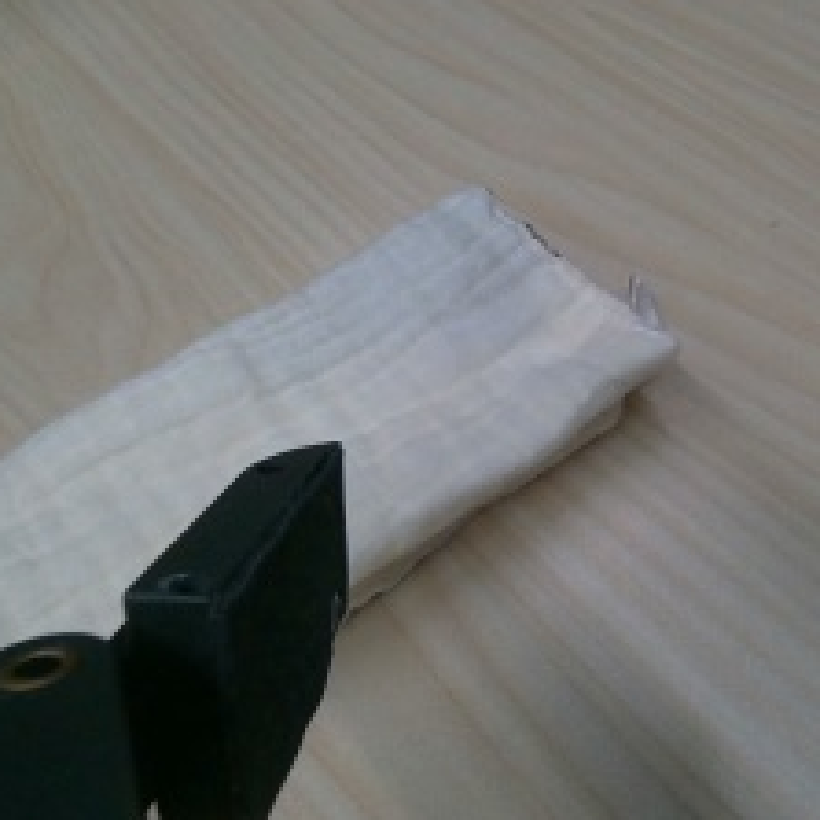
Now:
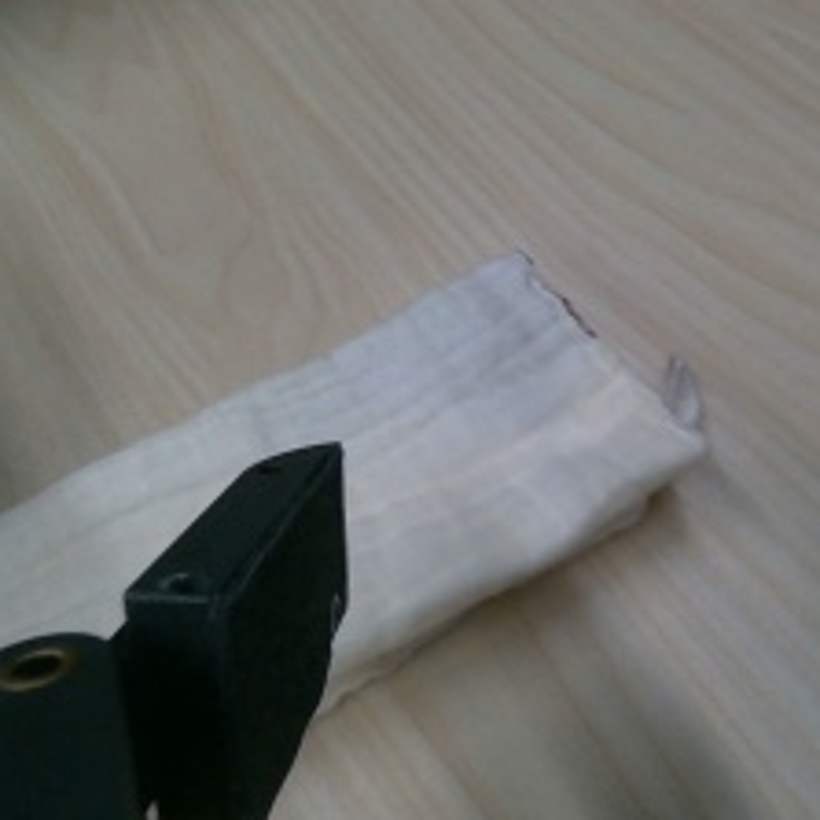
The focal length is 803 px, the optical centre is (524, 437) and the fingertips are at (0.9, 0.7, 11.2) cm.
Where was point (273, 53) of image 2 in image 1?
[82, 55]
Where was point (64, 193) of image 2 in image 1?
out of view
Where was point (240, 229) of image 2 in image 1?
[57, 237]
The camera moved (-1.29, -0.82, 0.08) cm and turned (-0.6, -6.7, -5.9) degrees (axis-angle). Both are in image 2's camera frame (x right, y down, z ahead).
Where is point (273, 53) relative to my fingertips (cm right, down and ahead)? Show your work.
Same point in image 1: (82, 55)
Lens distortion: small
With the camera's turn undone = (82, 55) rotated by (0.6, 6.7, 5.9) degrees = (234, 28)
Disparity in x = 234 − 273 = -39 px
Pixels from centre = 234 − 524 = -290 px
Depth = (focal length × move right − pixels from centre × move ahead) / disparity = (803 × (-1.29) − (-290) × 0.08) / (-39) = (-1035.87 − (-23.2)) / (-39) = -1012.67 / (-39) = 26.0 cm
Right of the camera = (x − centre x) × depth / focal length = (273 − 524) × 26.0 / 803 = -8.1 cm
Down from the camera = (y − centre y) × depth / focal length = (53 − 437) × 26.0 / 803 = -12.4 cm
From the fingertips = (right, down, depth) − fingertips = (-8.1, -12.4, 26.0) − (0.9, 0.7, 11.2) = (-9.0, -13.1, 14.8) cm
Is that point where the fingertips would close? no
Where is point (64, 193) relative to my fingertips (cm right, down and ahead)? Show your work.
Same point in image 1: out of view, so can't triangulate
Depth ≈ 23.1 cm
Right of the camera ≈ -13.4 cm
Down from the camera ≈ -7.1 cm
From the fingertips = (right, down, depth) − fingertips = (-13.4, -7.1, 23.1) − (0.9, 0.7, 11.2) = (-14.3, -7.8, 11.9) cm
Is that point where the fingertips would close? no
